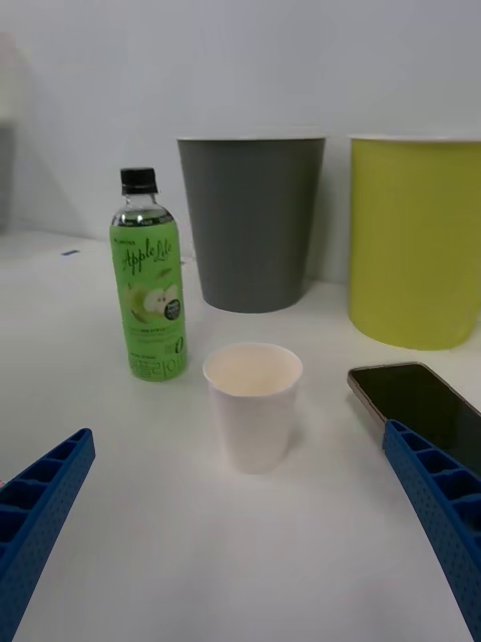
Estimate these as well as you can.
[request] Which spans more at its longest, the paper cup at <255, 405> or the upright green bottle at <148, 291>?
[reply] By real-world size, the winner out of the paper cup at <255, 405> and the upright green bottle at <148, 291> is the upright green bottle.
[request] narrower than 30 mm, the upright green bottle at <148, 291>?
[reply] No.
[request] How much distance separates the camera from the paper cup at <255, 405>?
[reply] The scene depth at the paper cup at <255, 405> is 259 mm.
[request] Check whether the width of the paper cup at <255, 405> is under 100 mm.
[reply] Yes.
